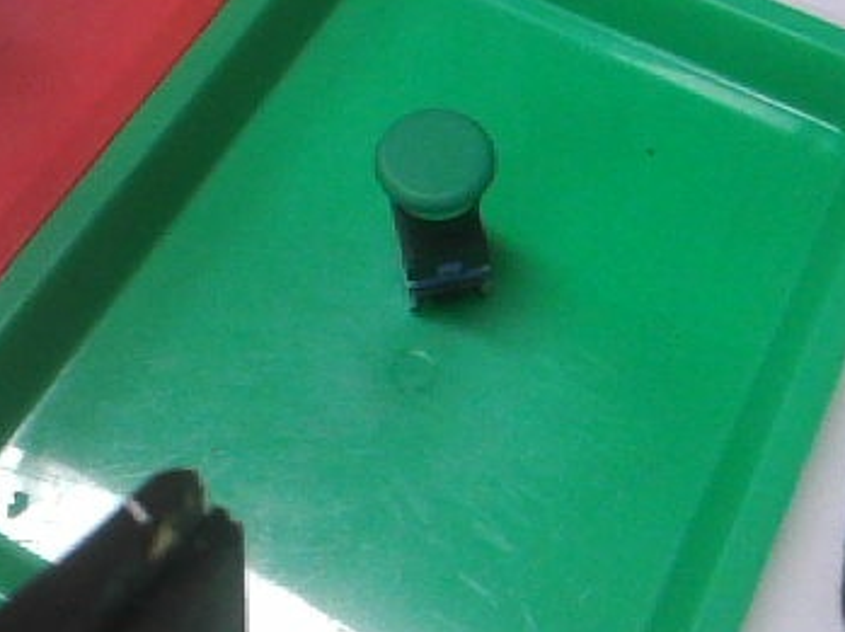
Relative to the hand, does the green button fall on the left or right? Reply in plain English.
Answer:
The lateral correction needed for the green button is to the left.
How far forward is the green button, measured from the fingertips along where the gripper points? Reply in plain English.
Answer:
The green button lies ahead of the gripper tips, along the gripper axis, by 257mm.
